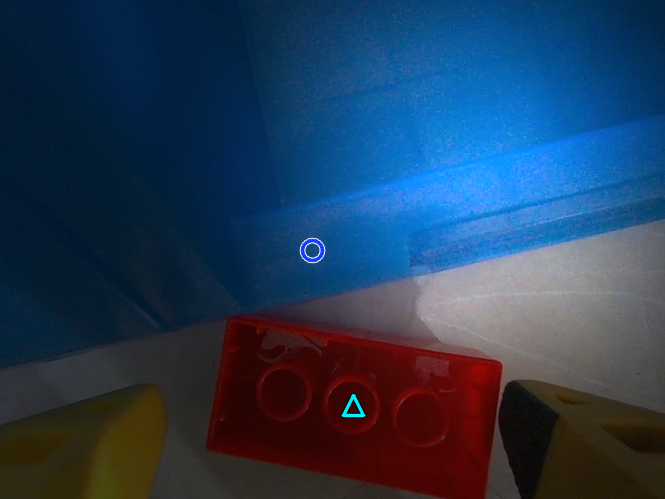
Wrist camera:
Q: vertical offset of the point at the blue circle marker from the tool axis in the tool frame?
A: Up: 4.5 centimetres
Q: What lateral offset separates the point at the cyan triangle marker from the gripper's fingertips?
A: Right: 0.5 centimetres
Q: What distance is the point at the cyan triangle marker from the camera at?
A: 9.5 centimetres
